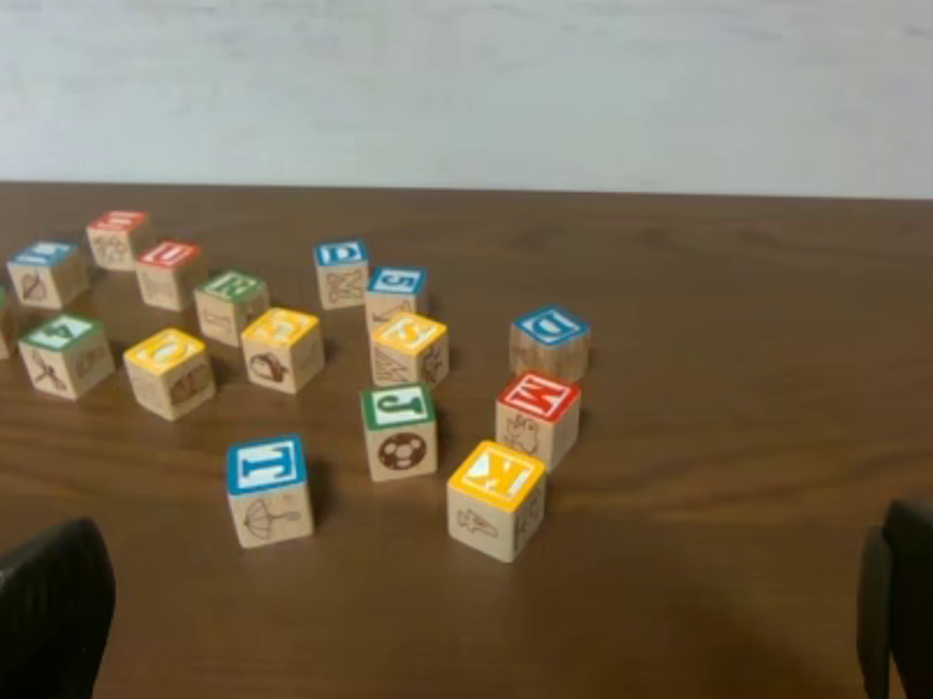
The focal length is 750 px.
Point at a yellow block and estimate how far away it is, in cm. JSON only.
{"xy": [498, 475], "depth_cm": 29.7}
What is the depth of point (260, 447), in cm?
31.0
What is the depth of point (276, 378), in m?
0.387
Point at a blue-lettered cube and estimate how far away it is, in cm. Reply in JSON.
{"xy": [549, 334], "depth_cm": 38.1}
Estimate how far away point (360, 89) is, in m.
0.578
